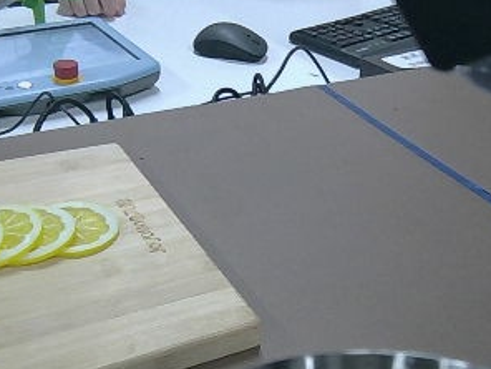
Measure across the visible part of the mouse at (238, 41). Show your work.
Real size ≈ 9.8 cm
Edge pixels: (197, 37), (266, 44)
Apparent size = √((266 - 197)² + (44 - 37)²) = 69 px
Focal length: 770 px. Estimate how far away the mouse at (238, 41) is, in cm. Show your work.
Distance from the camera = focal length · real size / apparent size = 770 · 9.8 / 69 = 109.4 cm
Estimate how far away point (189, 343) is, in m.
0.397
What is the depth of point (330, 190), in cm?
58.0
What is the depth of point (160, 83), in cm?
99.5
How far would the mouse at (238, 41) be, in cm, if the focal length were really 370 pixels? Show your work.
Distance from the camera = focal length · real size / apparent size = 370 · 9.8 / 69 = 52.6 cm
